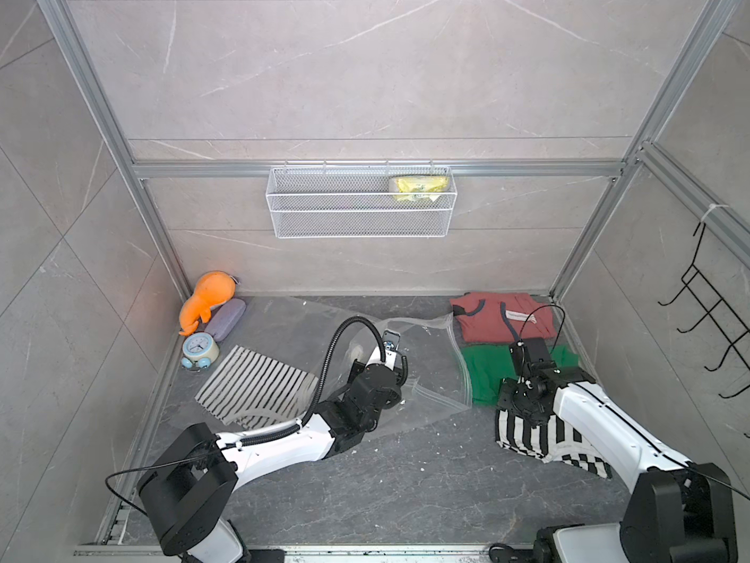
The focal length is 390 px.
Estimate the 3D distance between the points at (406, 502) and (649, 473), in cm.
49.8
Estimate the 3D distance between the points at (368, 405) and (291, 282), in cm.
71.0
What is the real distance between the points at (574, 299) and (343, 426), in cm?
96.5
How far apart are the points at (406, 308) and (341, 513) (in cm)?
61.8
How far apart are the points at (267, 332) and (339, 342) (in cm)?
57.6
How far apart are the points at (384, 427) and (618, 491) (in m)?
0.538
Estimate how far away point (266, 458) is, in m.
0.497
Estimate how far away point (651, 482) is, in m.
0.426
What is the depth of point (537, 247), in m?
1.138
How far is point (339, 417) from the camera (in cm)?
62.7
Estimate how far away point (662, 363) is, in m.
0.860
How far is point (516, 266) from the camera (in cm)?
119.7
